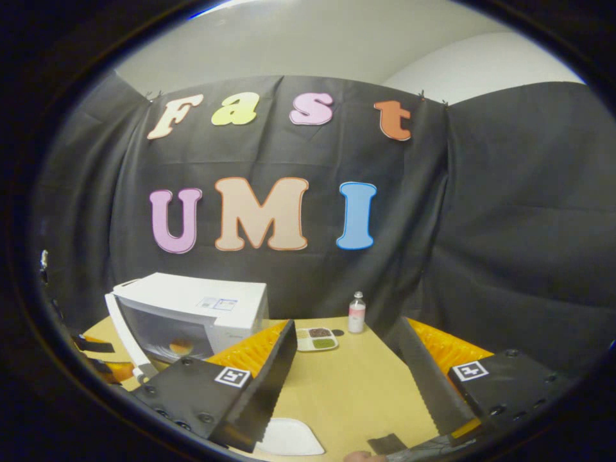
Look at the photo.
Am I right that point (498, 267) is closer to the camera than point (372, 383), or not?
No
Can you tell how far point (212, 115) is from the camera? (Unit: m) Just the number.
0.731
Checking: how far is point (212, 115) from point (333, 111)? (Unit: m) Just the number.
0.567
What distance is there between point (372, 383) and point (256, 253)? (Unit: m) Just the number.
0.663
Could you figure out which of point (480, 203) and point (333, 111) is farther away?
point (333, 111)
